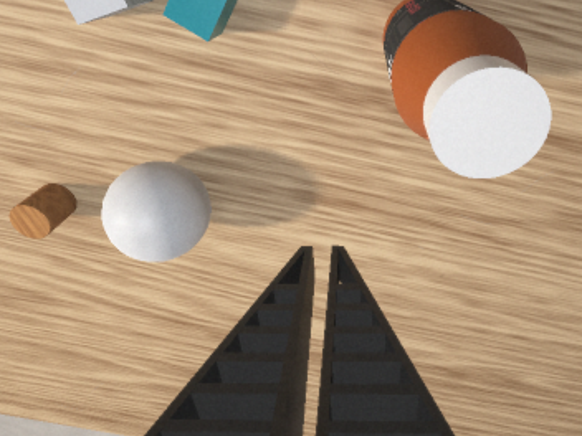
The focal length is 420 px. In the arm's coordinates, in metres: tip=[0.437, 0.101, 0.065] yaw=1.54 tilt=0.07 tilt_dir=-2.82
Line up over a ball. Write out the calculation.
Ball: pixel (156, 212)
Where the gripper would land: (342, 115)
Error right in the picture ≈ -0.092 m
Error up in the picture ≈ -0.032 m
Picture right, in the arm's axes = (cos(yaw), sin(yaw)) = (cos(1.54), sin(1.54)) = (0.031, 1.000)
Picture up, in the arm's axes = (-sin(yaw), cos(yaw)) = (-1.000, 0.031)
Move = error right * picture right + error up * picture up = -0.092 * (0.031, 1.000) + (-0.032) * (-1.000, 0.031) = (0.029, -0.093) m
Target = tip + move = (0.437, 0.101) + (0.029, -0.093) = (0.466, 0.008) m
Distance to move = sqrt(0.029^2 + (-0.093)^2) = 0.097 m
Lined up already (within 0.02 m)? 0.097 >= 0.02, so no
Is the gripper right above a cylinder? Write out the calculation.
Cylinder: pixel (43, 210)
Where the gripper would land: (342, 115)
Error right in the picture ≈ -0.175 m
Error up in the picture ≈ -0.048 m
Picture right, in the arm's axes = (cos(yaw), sin(yaw)) = (cos(1.54), sin(1.54)) = (0.031, 1.000)
Picture up, in the arm's axes = (-sin(yaw), cos(yaw)) = (-1.000, 0.031)
Move = error right * picture right + error up * picture up = -0.175 * (0.031, 1.000) + (-0.048) * (-1.000, 0.031) = (0.043, -0.176) m
Target = tip + move = (0.437, 0.101) + (0.043, -0.176) = (0.480, -0.075) m
Distance to move = sqrt(0.043^2 + (-0.176)^2) = 0.181 m
Lined up (within 0.02 m)? 0.181 >= 0.02, so no
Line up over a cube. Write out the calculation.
Cube: pixel (200, 2)
Where the gripper would land: (342, 115)
Error right in the picture ≈ -0.062 m
Error up in the picture ≈ 0.064 m
Picture right, in the arm's axes = (cos(yaw), sin(yaw)) = (cos(1.54), sin(1.54)) = (0.031, 1.000)
Picture up, in the arm's axes = (-sin(yaw), cos(yaw)) = (-1.000, 0.031)
Move = error right * picture right + error up * picture up = -0.062 * (0.031, 1.000) + 0.064 * (-1.000, 0.031) = (-0.066, -0.060) m
Target = tip + move = (0.437, 0.101) + (-0.066, -0.060) = (0.371, 0.041) m
Distance to move = sqrt((-0.066)^2 + (-0.060)^2) = 0.089 m
Lined up already (within 0.02 m)? 0.089 >= 0.02, so no
